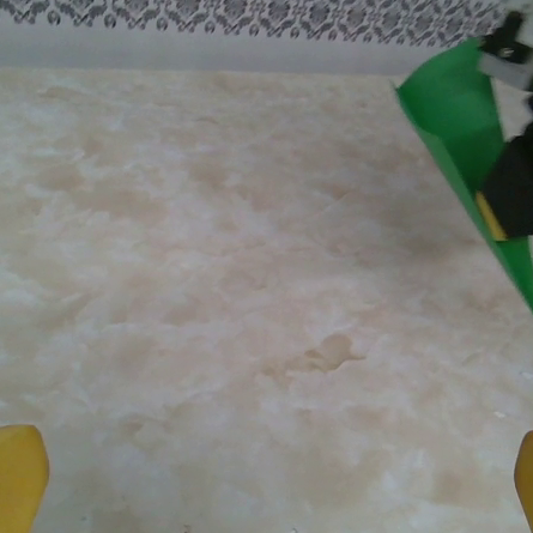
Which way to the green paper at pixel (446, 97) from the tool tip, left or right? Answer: right
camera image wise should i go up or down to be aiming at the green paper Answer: up
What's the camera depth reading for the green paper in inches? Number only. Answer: 12.6
